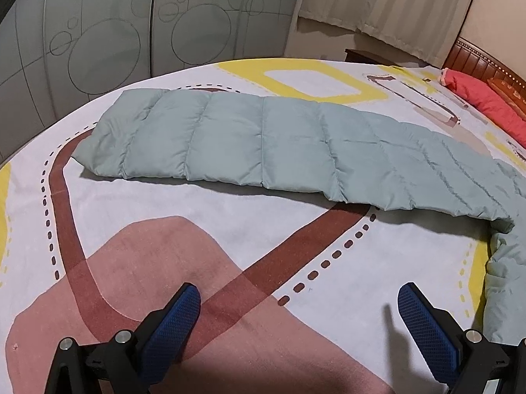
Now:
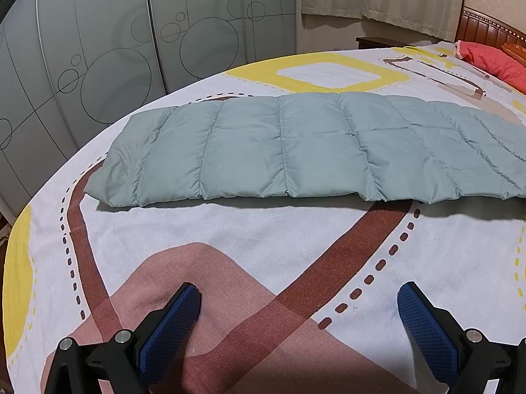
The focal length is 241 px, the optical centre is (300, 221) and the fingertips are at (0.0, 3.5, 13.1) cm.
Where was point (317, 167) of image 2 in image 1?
[290, 166]
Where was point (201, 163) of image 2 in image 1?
[187, 147]
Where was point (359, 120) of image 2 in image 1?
[333, 130]
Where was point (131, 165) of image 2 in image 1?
[120, 139]
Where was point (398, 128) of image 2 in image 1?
[368, 142]
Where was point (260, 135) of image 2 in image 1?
[243, 130]
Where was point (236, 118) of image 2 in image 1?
[223, 111]
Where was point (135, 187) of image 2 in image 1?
[122, 159]
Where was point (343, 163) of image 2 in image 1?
[314, 166]
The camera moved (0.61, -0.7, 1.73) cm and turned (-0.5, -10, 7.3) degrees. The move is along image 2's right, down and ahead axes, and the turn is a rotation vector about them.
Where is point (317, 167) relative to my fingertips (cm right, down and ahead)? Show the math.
Same point in image 1: (290, 166)
Lens distortion: small
Without the rotation = (290, 166) rotated by (0.5, 10, -7.3) degrees = (325, 163)
Disparity in x = 325 − 317 = 8 px, too small to triangulate
Depth by eye ≈ 14.0 cm
Right of the camera = (x − centre x) × depth ÷ focal length = (317 − 300) × 14.0 ÷ 241 = 1.0 cm
Down from the camera = (y − centre y) × depth ÷ focal length = (167 − 221) × 14.0 ÷ 241 = -3.1 cm
Offset = (right, down, depth) − fingertips = (1.0, -3.1, 14.0) − (0.0, 3.5, 13.1) = (1.0, -6.6, 0.9) cm
Between the fingers? no
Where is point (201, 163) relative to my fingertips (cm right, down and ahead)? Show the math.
Same point in image 1: (187, 147)
Lens distortion: too large to triangulate
Depth by eye ≈ 14.5 cm
Right of the camera ≈ -6.5 cm
Down from the camera ≈ -3.8 cm
Offset = (right, down, depth) − fingertips = (-6.5, -3.8, 14.5) − (0.0, 3.5, 13.1) = (-6.5, -7.3, 1.4) cm
Between the fingers? no
